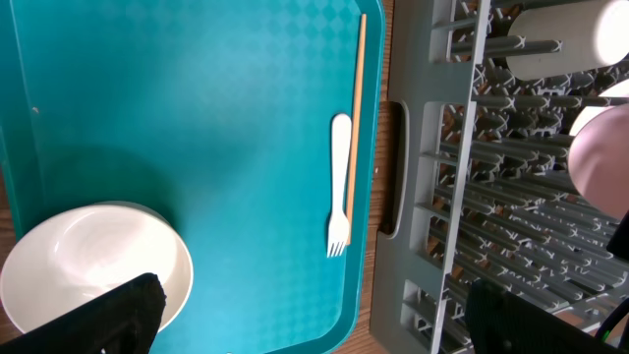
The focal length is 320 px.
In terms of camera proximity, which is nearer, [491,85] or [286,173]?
[286,173]

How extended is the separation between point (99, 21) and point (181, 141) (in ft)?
0.34

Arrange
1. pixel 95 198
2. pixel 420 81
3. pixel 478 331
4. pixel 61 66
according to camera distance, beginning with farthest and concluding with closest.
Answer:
pixel 420 81, pixel 95 198, pixel 61 66, pixel 478 331

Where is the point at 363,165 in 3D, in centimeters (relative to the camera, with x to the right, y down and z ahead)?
(5.1, -1.3, 34.3)

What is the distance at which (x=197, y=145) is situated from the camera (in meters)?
0.28

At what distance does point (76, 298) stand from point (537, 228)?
53.3 centimetres

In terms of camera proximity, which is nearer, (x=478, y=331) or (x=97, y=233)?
(x=478, y=331)

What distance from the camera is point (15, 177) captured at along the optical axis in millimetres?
223

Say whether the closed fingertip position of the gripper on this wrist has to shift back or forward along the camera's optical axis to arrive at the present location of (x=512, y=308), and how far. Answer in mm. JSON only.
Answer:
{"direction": "back", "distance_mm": 20}

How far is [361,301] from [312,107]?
0.25 metres

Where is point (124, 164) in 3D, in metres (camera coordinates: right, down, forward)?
(-0.156, -0.011, 0.259)

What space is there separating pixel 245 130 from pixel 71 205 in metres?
0.15

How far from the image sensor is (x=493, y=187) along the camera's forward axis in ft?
1.31

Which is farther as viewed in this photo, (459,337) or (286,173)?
(459,337)

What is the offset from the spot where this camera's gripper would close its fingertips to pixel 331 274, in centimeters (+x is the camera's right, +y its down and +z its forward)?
(2.0, 8.0, 27.7)

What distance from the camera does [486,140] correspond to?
1.306ft

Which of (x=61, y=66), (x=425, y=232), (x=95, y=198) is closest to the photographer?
(x=61, y=66)

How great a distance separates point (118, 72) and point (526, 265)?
0.51 m

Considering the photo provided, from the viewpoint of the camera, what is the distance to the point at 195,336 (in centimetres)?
32.3

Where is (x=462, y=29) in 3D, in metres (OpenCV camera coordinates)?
(0.125, -0.126, 0.269)

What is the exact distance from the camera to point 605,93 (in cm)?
40.7

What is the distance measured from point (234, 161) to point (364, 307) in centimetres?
25.6

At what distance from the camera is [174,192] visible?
0.918 feet

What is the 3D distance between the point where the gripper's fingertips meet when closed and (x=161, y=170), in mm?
223

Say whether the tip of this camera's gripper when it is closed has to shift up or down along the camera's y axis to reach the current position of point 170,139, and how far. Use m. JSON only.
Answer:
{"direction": "up", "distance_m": 0.066}

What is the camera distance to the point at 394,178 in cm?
37.6

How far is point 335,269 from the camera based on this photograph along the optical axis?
14.64 inches
